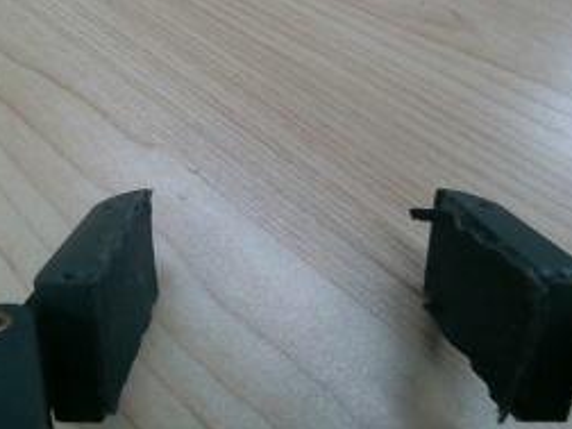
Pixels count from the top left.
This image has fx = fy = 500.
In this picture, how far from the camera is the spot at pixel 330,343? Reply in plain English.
Close to 103 mm.

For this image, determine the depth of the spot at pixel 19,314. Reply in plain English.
It's roughly 61 mm from the lens.

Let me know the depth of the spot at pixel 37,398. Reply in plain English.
Maybe 51 mm.

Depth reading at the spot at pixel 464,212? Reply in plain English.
Its depth is about 85 mm.

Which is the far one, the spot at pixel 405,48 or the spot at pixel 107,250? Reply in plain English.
That would be the spot at pixel 405,48.

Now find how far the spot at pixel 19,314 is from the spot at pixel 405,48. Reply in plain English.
Roughly 125 mm in a straight line.

